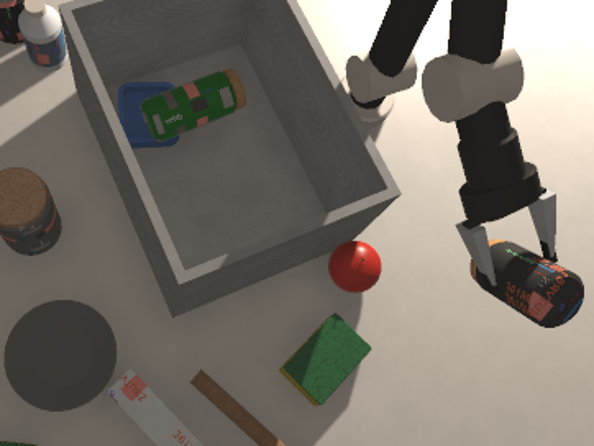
the plate near (x=59, y=354) → the point at (x=342, y=427) length: 41.5cm
3D dist the point at (x=271, y=9) to the point at (x=312, y=2): 24.7cm
larger camera distance the point at (x=320, y=243) or the point at (x=312, y=2): the point at (x=312, y=2)
